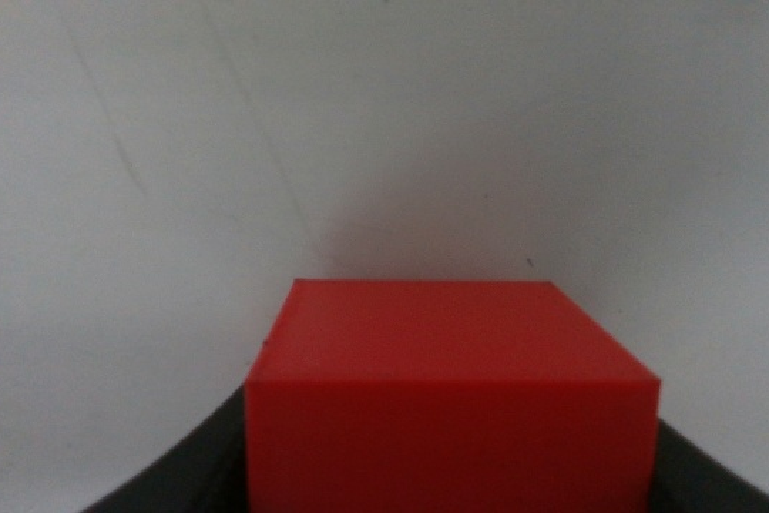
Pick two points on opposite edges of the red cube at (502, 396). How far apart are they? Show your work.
Real size ~ 5.4 cm
Edge pixels: (245, 396), (657, 396)
Size in the image = 657 - 245 = 412 px
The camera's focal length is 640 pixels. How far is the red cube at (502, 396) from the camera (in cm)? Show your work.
Depth = focal length * real size / size in the image = 640 * 5.4 / 412 = 8.4 cm
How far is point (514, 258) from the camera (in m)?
0.14
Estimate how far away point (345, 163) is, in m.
0.13
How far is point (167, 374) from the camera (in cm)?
13.8
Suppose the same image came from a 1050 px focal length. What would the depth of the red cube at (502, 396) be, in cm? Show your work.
Depth = focal length * real size / size in the image = 1050 * 5.4 / 412 = 13.8 cm
